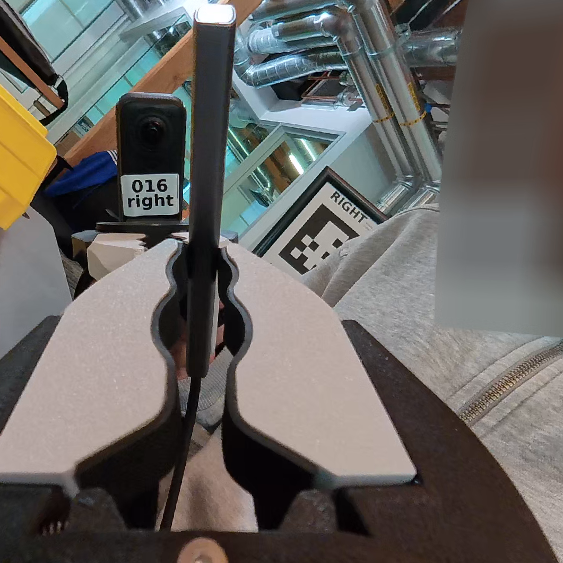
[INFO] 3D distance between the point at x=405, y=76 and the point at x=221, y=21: 299 centimetres.
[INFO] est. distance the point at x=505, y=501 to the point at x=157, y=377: 6 centimetres.
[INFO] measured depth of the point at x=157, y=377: 8 centimetres.
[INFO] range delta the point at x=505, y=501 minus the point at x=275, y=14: -296 centimetres.
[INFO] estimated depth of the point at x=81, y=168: 246 centimetres.
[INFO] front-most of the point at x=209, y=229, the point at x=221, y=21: The point at x=221, y=21.
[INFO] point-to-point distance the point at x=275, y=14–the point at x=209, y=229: 347 centimetres.
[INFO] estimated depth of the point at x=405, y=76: 273 centimetres.
